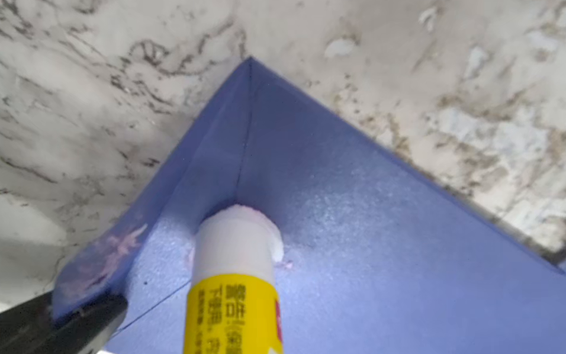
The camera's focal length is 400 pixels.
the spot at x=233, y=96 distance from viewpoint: 4.1 in
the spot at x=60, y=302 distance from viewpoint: 4.0 in
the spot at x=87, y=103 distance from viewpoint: 4.1 in
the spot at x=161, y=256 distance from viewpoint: 4.8 in
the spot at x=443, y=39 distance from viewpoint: 4.1 in
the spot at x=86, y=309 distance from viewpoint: 4.2 in
